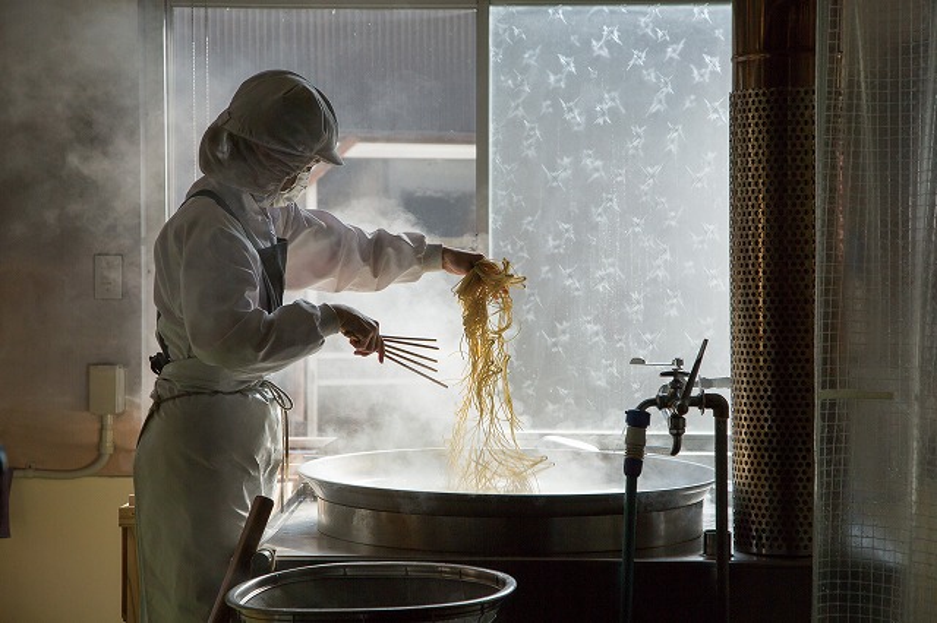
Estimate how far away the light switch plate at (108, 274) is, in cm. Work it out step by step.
Edges: (108, 253), (108, 300)
True size ≈ 17.4 cm
Size in pixels = 300 − 253 = 47 px
Focal length ≈ 1080 px
Depth = focal length × true size / size in pixels = 1080 × 17.4 / 47 = 399.8 cm
